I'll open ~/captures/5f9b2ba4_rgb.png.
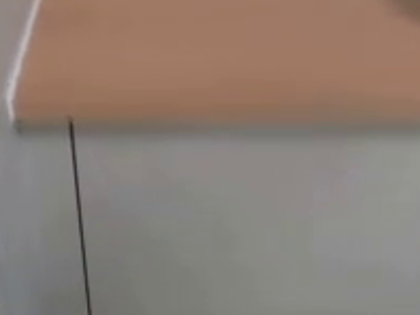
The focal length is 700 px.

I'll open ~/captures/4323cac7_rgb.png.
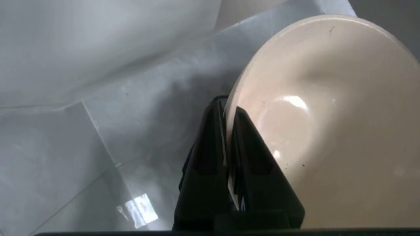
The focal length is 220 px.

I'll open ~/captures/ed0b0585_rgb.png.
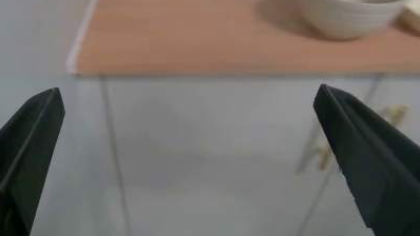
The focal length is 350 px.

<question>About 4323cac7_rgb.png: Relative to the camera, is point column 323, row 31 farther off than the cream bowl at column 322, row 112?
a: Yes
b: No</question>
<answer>b: No</answer>
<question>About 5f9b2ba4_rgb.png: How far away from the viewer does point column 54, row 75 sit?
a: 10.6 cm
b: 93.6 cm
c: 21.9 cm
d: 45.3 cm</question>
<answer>d: 45.3 cm</answer>
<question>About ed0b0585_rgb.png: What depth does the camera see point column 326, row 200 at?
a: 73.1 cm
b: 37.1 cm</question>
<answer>a: 73.1 cm</answer>
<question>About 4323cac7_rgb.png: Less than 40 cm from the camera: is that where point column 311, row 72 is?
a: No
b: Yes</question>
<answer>b: Yes</answer>
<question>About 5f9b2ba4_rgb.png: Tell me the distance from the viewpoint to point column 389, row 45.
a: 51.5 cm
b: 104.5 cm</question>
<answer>a: 51.5 cm</answer>
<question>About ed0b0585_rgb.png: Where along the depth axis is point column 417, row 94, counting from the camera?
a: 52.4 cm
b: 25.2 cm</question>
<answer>a: 52.4 cm</answer>
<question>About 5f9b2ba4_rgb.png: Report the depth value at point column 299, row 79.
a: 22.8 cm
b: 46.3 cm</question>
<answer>b: 46.3 cm</answer>
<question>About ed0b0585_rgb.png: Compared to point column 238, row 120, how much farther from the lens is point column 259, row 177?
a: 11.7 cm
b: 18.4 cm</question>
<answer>a: 11.7 cm</answer>
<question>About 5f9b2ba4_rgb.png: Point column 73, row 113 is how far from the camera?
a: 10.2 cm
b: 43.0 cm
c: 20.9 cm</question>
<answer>b: 43.0 cm</answer>
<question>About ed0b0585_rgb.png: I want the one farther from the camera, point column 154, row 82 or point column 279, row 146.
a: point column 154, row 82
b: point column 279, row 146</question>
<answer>b: point column 279, row 146</answer>
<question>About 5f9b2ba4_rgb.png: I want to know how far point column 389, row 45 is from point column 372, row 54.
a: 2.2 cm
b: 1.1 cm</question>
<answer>a: 2.2 cm</answer>
